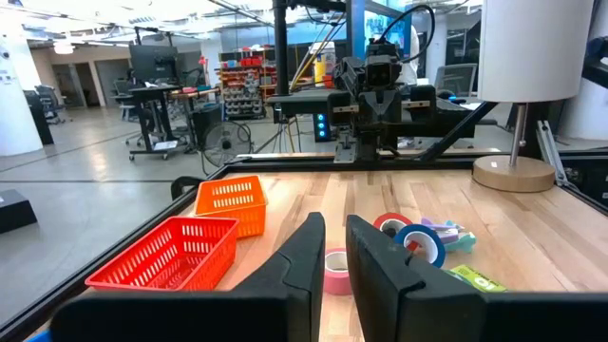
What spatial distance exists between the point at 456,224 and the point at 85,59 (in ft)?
20.181

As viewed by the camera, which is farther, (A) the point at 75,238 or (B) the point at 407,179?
(A) the point at 75,238

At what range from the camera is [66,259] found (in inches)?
72.84

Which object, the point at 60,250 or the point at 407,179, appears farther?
the point at 60,250

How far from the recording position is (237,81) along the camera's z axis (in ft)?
14.646

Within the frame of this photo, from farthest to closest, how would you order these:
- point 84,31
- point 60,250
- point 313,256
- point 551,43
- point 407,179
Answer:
1. point 84,31
2. point 60,250
3. point 407,179
4. point 551,43
5. point 313,256

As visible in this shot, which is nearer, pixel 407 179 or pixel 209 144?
pixel 407 179

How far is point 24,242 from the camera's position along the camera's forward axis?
2.079 m

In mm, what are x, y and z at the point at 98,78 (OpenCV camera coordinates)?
(-3411, -1570, 4982)

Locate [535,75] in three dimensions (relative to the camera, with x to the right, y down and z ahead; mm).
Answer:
(428, -185, 570)

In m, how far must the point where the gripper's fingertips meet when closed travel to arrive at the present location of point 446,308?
0.066

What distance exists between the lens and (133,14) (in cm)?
452.6

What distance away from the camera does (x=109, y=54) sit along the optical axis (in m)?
4.907

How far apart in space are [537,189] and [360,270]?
0.721 metres

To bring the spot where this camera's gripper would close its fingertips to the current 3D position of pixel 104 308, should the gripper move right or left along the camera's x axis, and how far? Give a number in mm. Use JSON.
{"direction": "left", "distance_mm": 34}

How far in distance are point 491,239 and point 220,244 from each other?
41.9cm

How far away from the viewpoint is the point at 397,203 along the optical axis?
63.4 centimetres

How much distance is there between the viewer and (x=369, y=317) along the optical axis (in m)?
0.079

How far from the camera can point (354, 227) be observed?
9.4cm

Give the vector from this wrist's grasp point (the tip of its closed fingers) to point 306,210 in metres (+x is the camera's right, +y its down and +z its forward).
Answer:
(-0.011, 0.055, 0.521)

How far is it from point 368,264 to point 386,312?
0.54 inches

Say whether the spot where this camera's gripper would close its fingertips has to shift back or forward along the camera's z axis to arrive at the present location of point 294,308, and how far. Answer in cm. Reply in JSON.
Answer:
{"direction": "back", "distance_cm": 6.6}

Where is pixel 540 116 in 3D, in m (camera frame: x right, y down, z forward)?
(0.536, -0.133, 0.699)

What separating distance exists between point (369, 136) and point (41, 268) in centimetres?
210.0

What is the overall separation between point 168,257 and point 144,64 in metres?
3.844

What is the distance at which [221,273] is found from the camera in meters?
0.433

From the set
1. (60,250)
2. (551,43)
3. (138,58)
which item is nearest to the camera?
(551,43)
